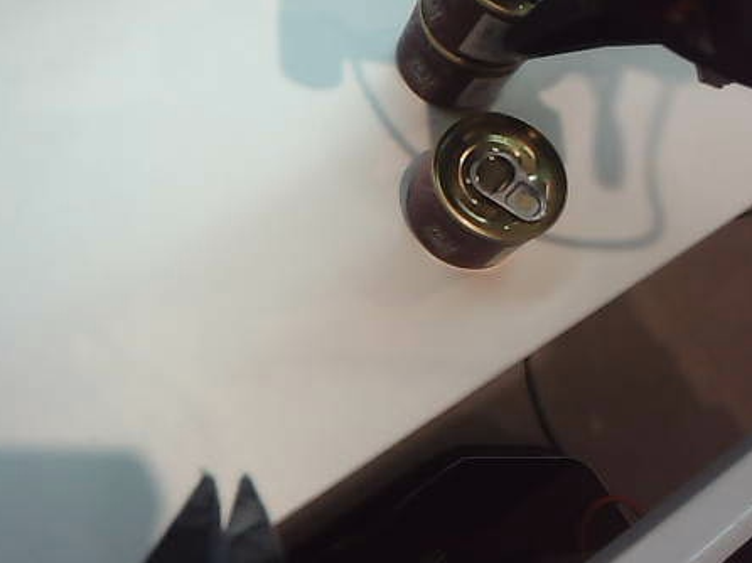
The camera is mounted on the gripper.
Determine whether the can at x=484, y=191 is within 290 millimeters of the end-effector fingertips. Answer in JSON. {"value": true}
